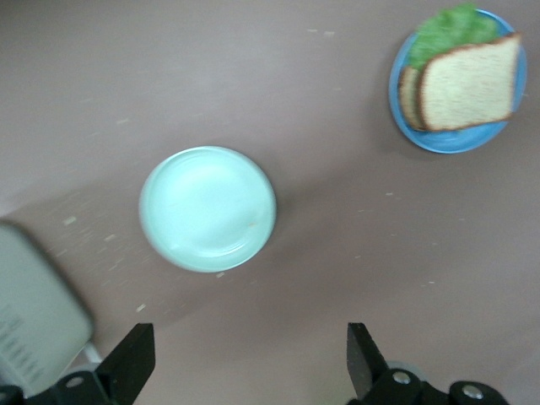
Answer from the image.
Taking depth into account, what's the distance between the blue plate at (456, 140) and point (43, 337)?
0.670 m
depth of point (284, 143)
0.502 m
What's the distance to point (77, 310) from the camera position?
0.531 m
